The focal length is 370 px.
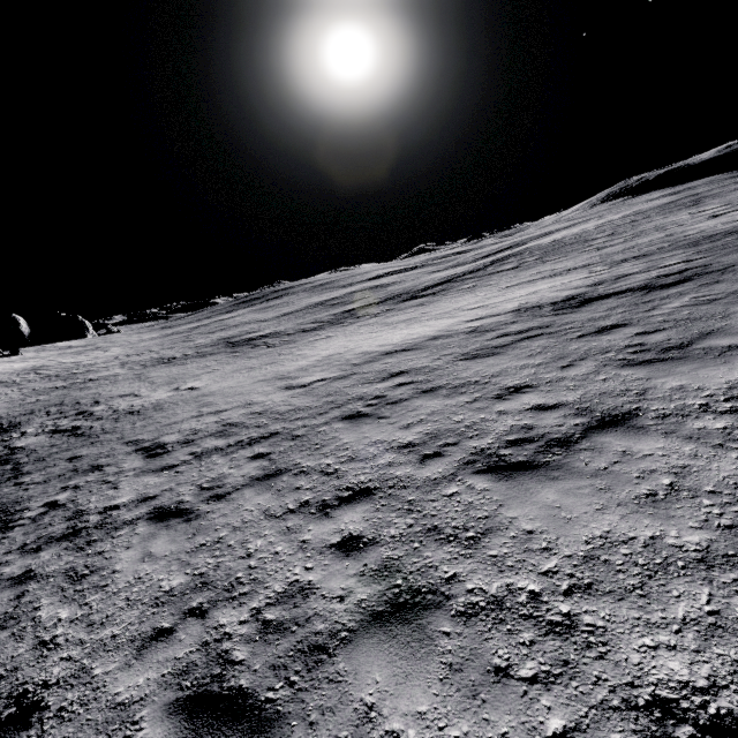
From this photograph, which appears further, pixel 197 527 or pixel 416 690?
pixel 197 527

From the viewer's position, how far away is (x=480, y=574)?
3639 millimetres

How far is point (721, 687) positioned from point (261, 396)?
40.3 feet

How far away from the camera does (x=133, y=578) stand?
17.0 ft

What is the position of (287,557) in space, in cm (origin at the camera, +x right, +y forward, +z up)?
(-103, 468, -239)

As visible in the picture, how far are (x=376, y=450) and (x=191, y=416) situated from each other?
8779 millimetres

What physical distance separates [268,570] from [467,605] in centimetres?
248

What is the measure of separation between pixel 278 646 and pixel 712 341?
8.88 meters

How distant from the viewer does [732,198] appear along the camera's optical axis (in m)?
22.1

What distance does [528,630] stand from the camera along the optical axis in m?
3.01

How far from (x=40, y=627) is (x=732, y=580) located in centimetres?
754

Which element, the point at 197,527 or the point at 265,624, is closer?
the point at 265,624

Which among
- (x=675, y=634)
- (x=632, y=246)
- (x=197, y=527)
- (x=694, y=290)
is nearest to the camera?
(x=675, y=634)

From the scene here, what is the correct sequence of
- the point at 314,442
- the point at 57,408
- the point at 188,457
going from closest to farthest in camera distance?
the point at 314,442, the point at 188,457, the point at 57,408

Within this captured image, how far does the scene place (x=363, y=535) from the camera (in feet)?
15.3

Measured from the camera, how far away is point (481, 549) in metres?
3.93

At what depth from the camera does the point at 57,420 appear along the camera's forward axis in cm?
1803

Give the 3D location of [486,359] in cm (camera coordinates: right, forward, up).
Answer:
(321, 1012, 27)

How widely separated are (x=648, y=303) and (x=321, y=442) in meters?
10.1

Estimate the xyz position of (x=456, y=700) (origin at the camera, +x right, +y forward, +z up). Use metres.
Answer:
(0.64, 2.69, -2.42)

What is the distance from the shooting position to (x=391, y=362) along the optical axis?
12.6m

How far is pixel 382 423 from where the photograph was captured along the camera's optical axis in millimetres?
7844

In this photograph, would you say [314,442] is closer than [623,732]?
No
